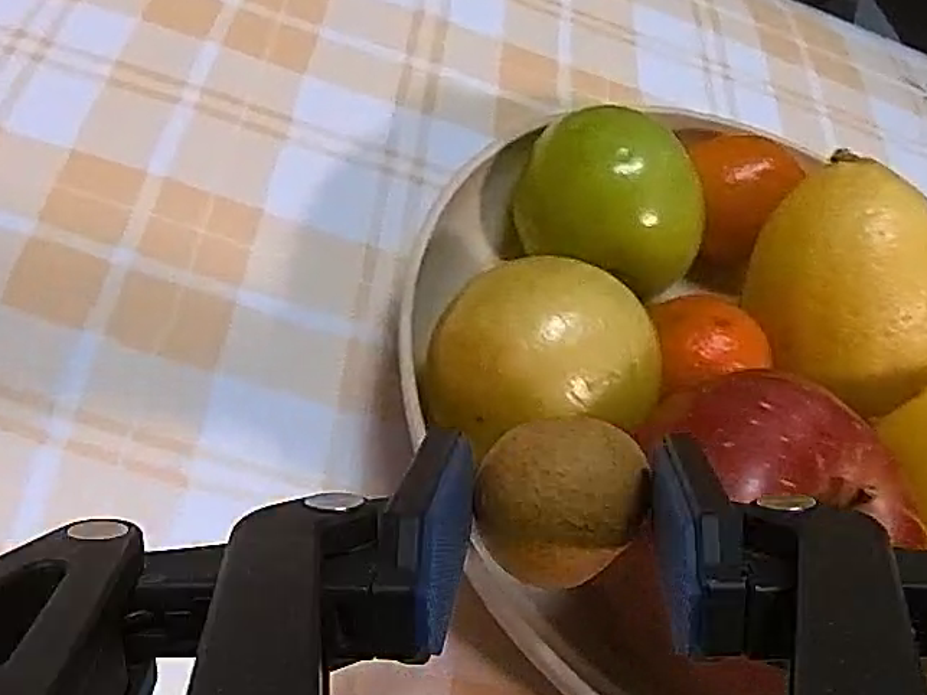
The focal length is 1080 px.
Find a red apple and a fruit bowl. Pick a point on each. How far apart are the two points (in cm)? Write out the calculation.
Red apple: at (773, 431), depth ≈ 17.8 cm
Fruit bowl: at (564, 633), depth ≈ 18.8 cm
Offset in the image plane ≈ 5.4 cm
Depth offset = 18.8 − 17.8 = 1.0 cm
Total distance = √(offset in the image plane² + depth offset²) = √(5.4² + 1.0²) = 5.5 cm
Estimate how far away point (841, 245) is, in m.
0.241
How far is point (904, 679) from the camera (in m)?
0.070
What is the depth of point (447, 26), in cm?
33.2
